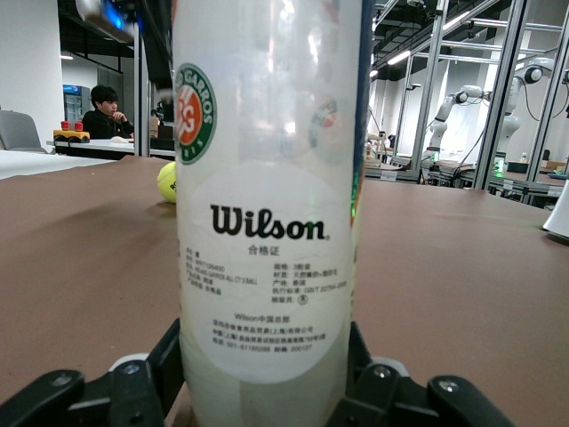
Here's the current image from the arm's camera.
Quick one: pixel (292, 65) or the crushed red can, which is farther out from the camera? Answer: Can't see any crushed red can.
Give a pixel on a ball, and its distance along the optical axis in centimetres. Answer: (166, 181), 53.2 cm
